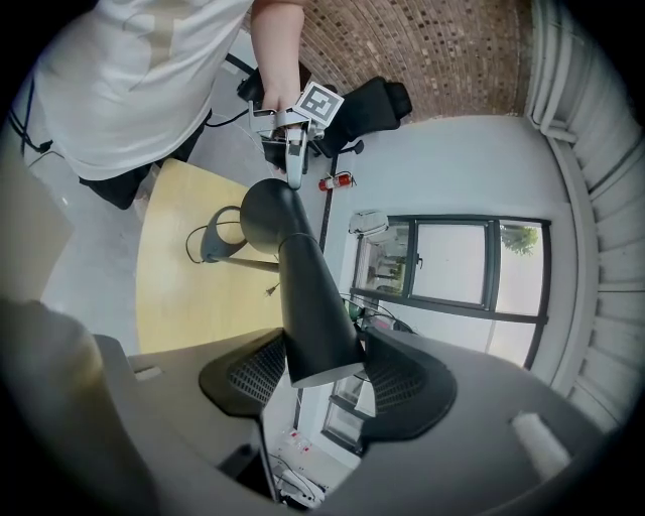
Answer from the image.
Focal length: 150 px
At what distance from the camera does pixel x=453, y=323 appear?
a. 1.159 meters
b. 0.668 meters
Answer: a
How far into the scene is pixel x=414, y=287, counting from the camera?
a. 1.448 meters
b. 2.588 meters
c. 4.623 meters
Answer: a
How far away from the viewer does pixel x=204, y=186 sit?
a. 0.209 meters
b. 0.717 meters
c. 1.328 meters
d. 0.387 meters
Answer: d
